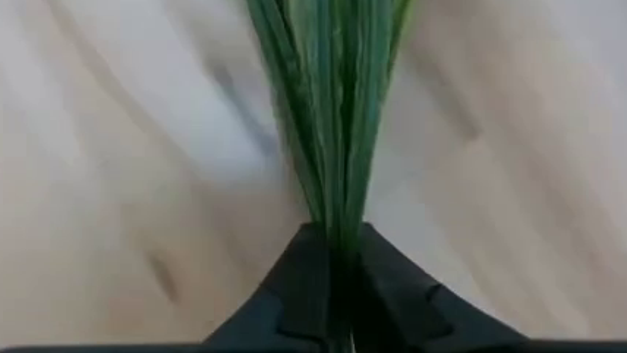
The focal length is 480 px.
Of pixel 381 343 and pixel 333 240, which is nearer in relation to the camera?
pixel 381 343

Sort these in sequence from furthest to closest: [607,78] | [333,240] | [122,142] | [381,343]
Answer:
[607,78] → [122,142] → [333,240] → [381,343]

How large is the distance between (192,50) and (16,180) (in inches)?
2.12

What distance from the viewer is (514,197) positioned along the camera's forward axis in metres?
0.133

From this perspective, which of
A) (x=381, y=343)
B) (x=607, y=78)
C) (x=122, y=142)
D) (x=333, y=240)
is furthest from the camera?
(x=607, y=78)

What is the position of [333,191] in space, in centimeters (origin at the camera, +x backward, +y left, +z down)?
(-10.7, -0.4, 0.3)

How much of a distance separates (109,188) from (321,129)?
0.054 metres

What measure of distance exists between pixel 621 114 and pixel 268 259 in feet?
0.359

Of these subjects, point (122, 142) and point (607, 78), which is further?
point (607, 78)

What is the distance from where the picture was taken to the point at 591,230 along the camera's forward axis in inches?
5.32

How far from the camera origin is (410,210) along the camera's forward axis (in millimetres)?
127

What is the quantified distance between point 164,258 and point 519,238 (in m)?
0.094

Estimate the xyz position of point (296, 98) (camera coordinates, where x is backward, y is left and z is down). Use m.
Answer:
(-0.116, 0.004, -0.019)

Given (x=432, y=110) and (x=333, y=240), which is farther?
(x=432, y=110)

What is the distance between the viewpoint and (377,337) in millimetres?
75

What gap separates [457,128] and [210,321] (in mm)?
83

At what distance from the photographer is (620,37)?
0.143 metres

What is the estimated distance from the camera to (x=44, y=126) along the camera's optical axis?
0.114 meters

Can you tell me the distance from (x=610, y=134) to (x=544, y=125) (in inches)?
0.81

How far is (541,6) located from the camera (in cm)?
14.0

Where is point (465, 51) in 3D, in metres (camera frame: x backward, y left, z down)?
(-0.134, -0.042, -0.035)

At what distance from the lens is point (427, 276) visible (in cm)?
7.9

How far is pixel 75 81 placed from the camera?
0.116 m
